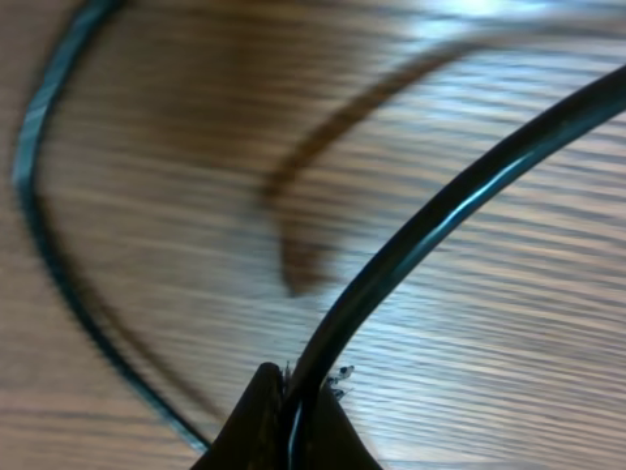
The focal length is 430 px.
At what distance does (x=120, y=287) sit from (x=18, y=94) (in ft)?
0.177

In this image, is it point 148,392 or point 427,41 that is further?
point 148,392

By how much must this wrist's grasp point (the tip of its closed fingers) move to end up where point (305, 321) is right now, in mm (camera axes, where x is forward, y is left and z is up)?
(23, -3, 10)

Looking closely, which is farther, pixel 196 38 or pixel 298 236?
pixel 298 236

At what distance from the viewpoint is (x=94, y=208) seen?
0.343 feet

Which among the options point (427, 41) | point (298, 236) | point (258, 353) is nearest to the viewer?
point (427, 41)

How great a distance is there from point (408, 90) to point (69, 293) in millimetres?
105

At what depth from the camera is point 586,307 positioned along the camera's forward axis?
0.110 meters

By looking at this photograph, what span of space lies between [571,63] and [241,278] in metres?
0.087

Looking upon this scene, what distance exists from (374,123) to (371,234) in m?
0.027

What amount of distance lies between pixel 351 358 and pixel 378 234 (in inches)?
1.62

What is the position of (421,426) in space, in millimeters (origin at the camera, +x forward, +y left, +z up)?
(136, -34, -61)

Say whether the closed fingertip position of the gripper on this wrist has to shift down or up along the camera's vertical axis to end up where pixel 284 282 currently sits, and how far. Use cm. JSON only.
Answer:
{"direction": "up", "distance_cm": 2.1}

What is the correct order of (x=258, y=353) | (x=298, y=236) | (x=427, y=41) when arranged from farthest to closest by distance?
(x=258, y=353)
(x=298, y=236)
(x=427, y=41)

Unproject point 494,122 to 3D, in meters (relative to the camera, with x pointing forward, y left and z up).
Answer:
(0.089, -0.037, 0.023)

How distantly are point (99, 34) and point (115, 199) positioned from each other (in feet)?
0.123

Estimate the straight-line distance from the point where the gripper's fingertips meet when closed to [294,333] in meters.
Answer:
0.026

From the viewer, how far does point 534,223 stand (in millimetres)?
100

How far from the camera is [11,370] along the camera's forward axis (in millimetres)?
137

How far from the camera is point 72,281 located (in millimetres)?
116

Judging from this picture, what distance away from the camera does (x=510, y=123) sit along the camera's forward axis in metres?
0.089

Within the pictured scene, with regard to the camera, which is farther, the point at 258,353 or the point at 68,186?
the point at 258,353

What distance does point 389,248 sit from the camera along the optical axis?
0.076m

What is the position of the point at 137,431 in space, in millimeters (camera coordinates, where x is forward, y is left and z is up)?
(148, 63, -70)

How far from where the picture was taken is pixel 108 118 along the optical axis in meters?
0.093

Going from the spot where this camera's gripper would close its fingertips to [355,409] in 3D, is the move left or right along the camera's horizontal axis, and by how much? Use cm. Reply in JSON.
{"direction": "right", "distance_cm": 1.8}

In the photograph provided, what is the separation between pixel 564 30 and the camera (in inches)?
3.16
